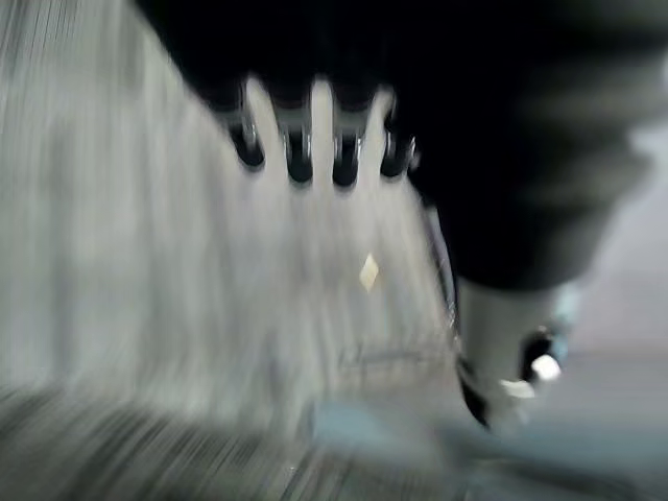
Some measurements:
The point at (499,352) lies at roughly 14 cm from the camera.
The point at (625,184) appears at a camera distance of 9 cm.
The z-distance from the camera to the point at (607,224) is 10 cm.
